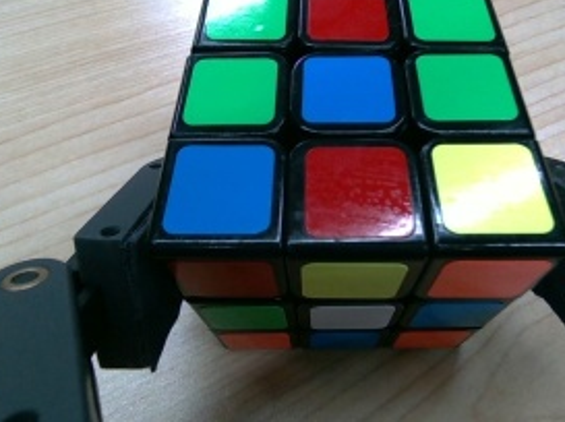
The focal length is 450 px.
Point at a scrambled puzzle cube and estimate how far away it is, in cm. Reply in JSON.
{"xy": [350, 121], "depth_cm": 6.5}
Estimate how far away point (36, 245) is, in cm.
12.0
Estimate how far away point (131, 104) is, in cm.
14.8
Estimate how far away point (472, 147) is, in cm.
6.2
